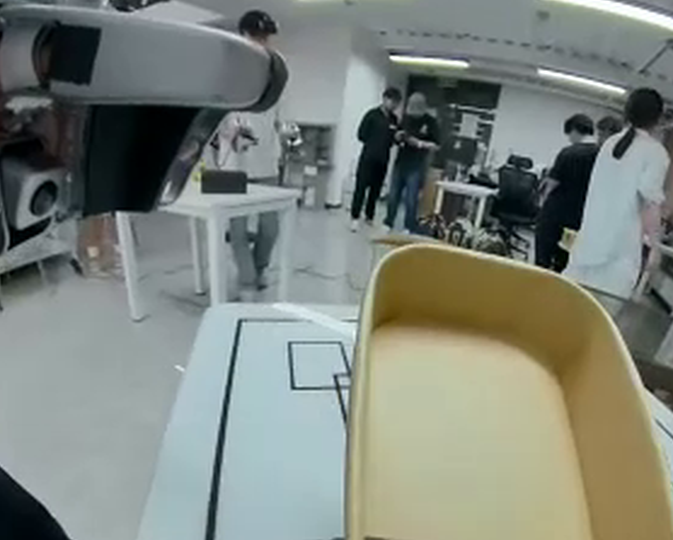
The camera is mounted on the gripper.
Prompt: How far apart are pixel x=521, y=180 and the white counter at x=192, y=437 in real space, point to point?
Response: roughly 522.4cm

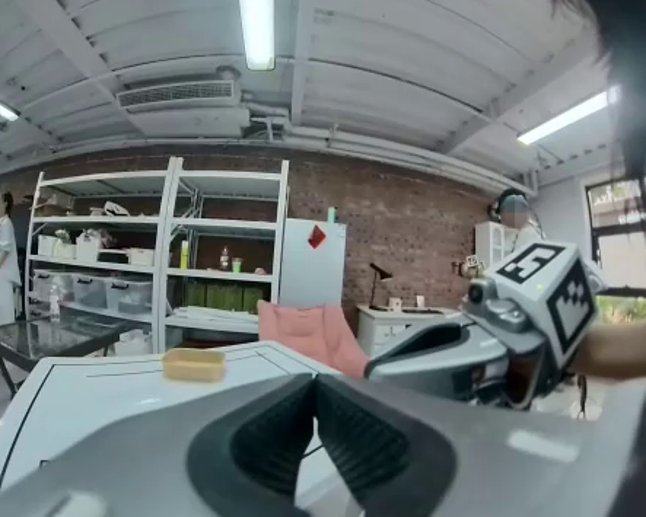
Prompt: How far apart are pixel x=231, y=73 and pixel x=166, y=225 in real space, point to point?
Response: roughly 135.9cm

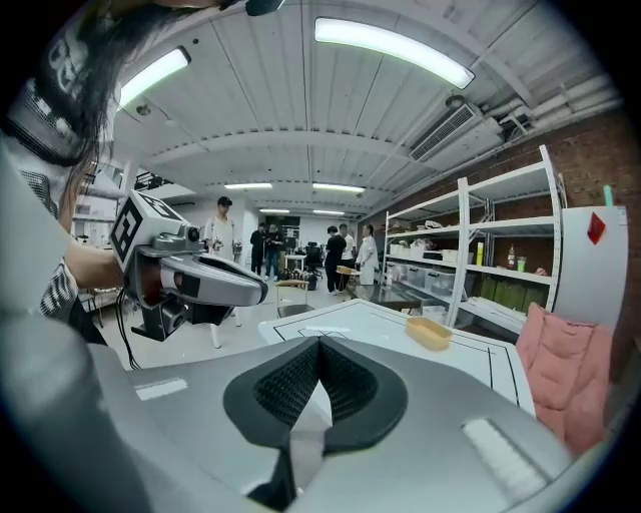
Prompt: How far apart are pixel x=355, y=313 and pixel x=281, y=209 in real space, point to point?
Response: roughly 562.6cm

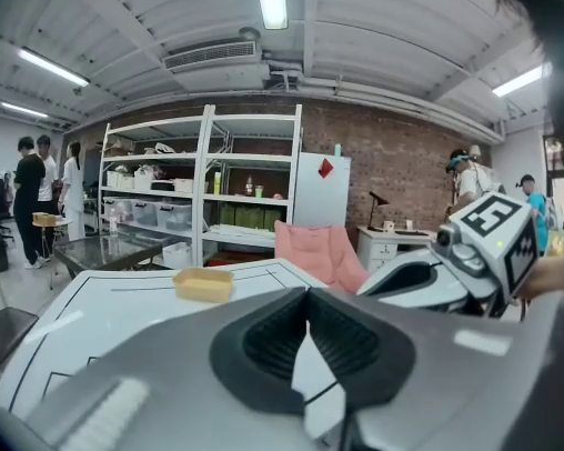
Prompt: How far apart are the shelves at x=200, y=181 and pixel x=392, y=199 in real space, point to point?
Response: roughly 256.9cm

